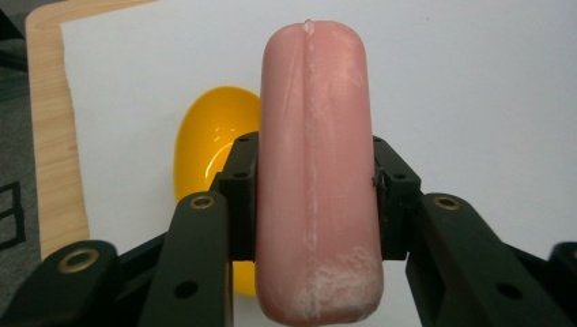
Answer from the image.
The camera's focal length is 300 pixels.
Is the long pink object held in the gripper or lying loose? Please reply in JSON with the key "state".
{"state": "held"}
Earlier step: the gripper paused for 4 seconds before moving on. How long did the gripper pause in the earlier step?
The gripper paused for 4 seconds.
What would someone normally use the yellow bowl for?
A bowl is normally used to hold food or small items.
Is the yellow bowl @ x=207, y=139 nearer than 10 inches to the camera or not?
Yes
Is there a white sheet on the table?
Yes, a white sheet covers much of the table.
